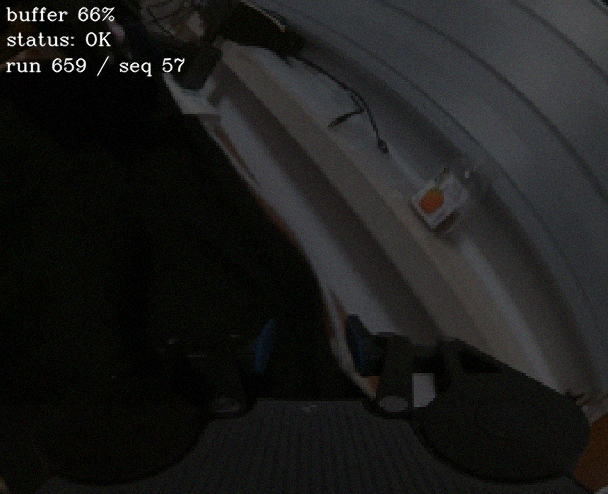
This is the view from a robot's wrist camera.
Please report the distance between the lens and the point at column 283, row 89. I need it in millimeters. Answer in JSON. {"value_mm": 264}
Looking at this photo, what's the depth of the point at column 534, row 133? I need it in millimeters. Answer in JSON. {"value_mm": 210}
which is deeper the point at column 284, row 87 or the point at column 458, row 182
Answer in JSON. {"value": "point at column 284, row 87"}
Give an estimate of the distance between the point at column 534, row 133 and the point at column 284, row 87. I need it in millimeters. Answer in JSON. {"value_mm": 276}
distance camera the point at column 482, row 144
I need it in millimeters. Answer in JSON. {"value_mm": 248}
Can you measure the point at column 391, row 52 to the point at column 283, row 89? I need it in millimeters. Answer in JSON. {"value_mm": 156}
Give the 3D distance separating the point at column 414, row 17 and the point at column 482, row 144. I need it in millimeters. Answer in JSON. {"value_mm": 196}
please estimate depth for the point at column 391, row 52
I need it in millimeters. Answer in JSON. {"value_mm": 285}
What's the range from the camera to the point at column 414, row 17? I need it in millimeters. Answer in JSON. {"value_mm": 257}
